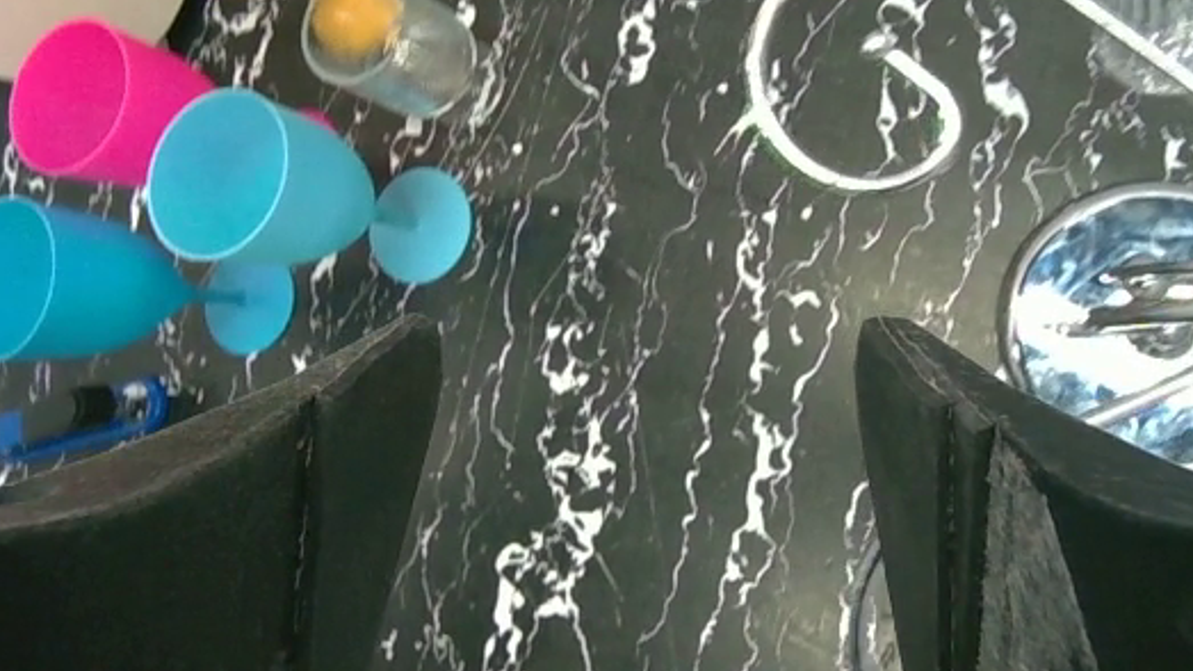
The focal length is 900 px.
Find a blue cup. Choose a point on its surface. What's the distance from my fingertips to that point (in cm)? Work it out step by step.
Where the fingertips would meet: at (646, 331), depth ≈ 14.9 cm
Blue cup: at (254, 181), depth ≈ 48.0 cm
Forward = object depth − fingertip depth = 48.0 − 14.9 = 33.1 cm
Right of the fingertips ≈ -22.9 cm
Down from the fingertips ≈ -4.3 cm
Distance = √(forward² + right² + down²) = √(33.1² + (-22.9)² + (-4.3)²) = 40.5 cm
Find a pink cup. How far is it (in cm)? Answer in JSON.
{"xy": [96, 96], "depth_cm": 50.5}
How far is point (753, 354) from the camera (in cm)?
50.0
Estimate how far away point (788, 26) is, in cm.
52.2
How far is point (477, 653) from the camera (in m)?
0.524
